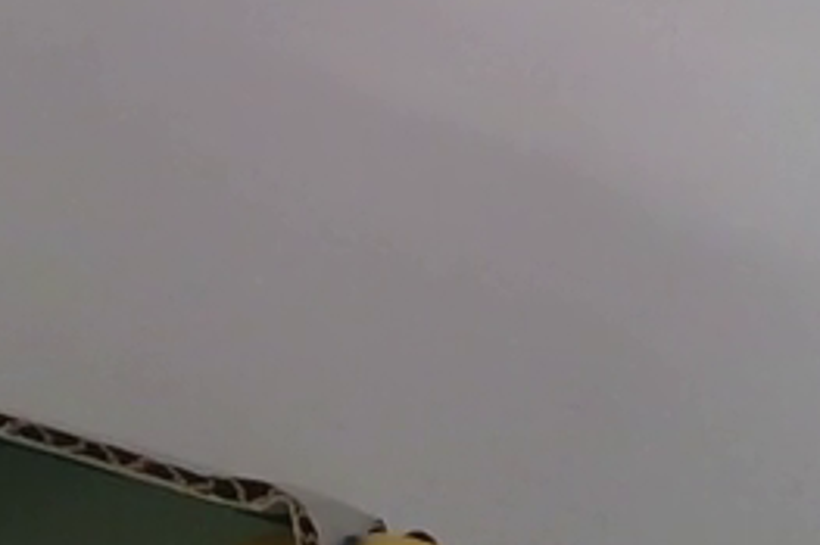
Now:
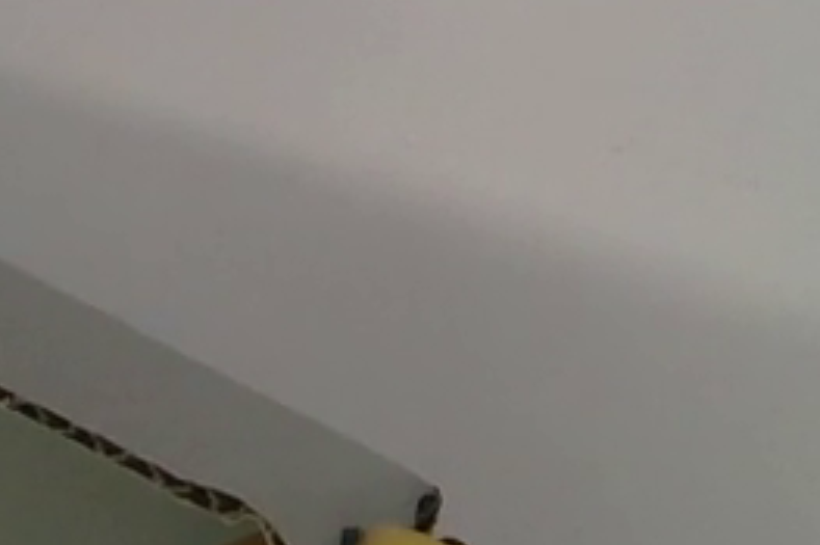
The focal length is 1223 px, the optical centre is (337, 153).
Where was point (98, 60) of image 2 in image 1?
out of view
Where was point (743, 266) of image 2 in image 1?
[781, 331]
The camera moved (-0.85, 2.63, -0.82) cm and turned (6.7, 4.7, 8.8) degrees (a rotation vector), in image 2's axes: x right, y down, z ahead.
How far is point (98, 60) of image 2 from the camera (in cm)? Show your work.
Match in image 1: out of view, so can't triangulate
Depth ≈ 27.9 cm
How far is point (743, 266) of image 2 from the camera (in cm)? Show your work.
Match in image 1: (781, 331)
Lens distortion: small
Without the rotation = (781, 331) rotated by (-6.7, -4.7, -8.8) degrees = (711, 410)
Shift in y = 410 - 266 = 144 px
Pixels from centre = 410 - 153 = 257 px
Depth = (focal length * move down - pixels from centre * move ahead) / shift = (1223 * 2.63 - 257 * (-0.82)) / 144 = (3216.49 - (-210.74)) / 144 = 3427.23 / 144 = 23.8 cm
